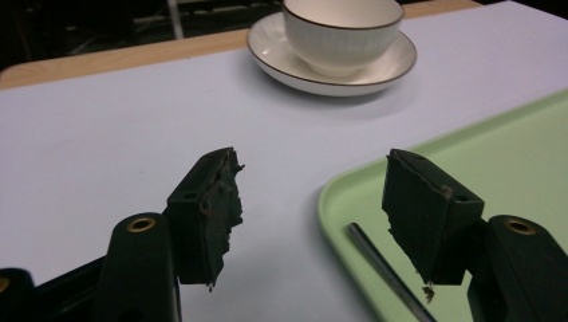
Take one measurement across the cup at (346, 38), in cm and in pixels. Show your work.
Real size ≈ 9.8 cm
Edges: (287, 38), (394, 38)
Size in the image = 394 − 287 = 107 px
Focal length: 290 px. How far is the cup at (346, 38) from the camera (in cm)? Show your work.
Depth = focal length × real size / size in the image = 290 × 9.8 / 107 = 26.6 cm
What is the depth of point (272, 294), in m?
0.16
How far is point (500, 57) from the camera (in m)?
0.38
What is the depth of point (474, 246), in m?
0.07
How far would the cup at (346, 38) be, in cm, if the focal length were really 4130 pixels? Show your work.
Depth = focal length × real size / size in the image = 4130 × 9.8 / 107 = 378.3 cm
